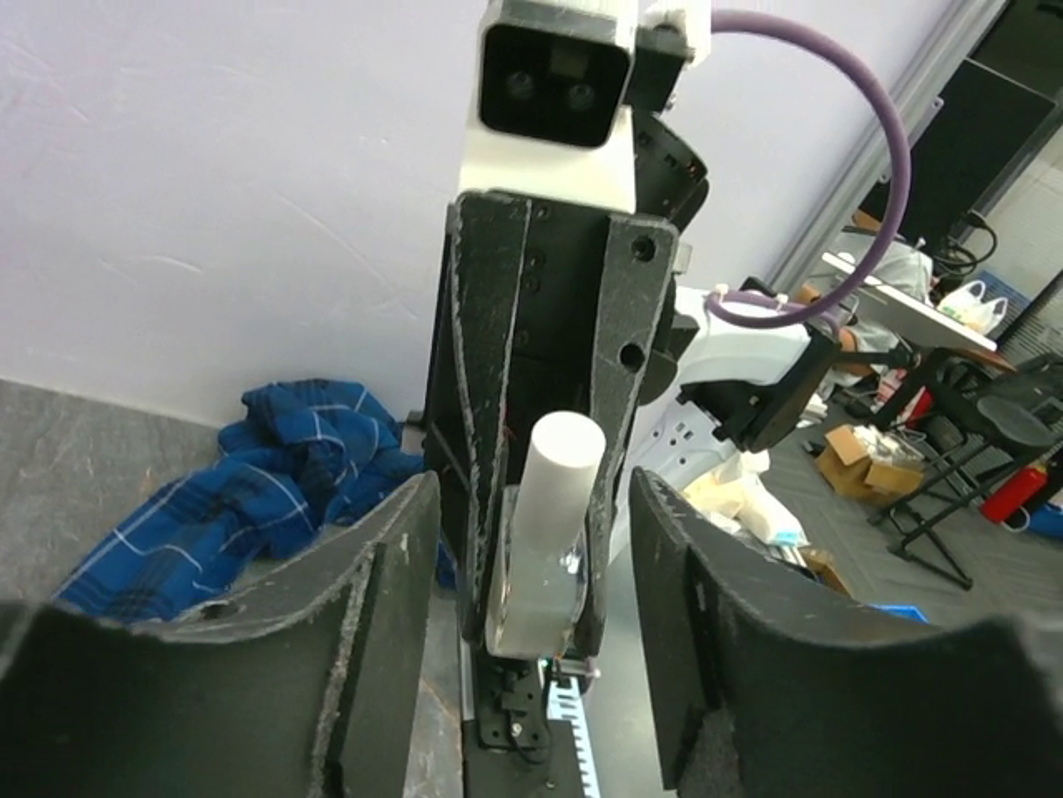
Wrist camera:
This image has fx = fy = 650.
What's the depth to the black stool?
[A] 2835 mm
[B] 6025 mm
A
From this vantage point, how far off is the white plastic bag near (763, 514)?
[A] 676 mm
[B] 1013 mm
B
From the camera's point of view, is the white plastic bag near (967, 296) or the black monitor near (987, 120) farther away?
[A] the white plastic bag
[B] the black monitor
A
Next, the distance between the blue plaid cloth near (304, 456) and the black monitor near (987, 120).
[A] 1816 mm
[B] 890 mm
B
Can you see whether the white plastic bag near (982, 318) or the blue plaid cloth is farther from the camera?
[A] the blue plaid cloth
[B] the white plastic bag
B
